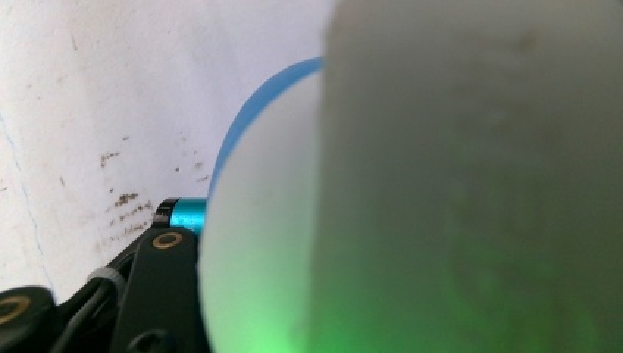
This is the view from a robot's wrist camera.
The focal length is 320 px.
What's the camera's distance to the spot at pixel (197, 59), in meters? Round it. approx. 0.24 meters
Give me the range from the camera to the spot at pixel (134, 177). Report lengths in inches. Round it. approx. 9 inches
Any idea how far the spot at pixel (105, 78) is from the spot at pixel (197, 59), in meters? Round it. approx. 0.07 meters
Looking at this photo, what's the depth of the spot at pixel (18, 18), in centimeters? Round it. approx. 24 centimeters
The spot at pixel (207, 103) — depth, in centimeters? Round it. approx. 23 centimeters
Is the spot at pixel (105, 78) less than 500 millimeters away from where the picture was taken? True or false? true
